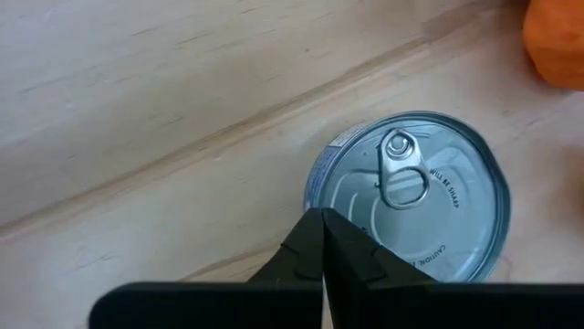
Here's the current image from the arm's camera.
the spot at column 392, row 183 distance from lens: 0.116m
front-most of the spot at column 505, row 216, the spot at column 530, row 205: the spot at column 505, row 216
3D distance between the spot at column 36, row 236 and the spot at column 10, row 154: 0.037m
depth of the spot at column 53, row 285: 0.134m
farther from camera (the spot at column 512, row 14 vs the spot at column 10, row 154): the spot at column 512, row 14
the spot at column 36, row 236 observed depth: 0.131m
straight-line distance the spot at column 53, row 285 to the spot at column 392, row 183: 0.158m
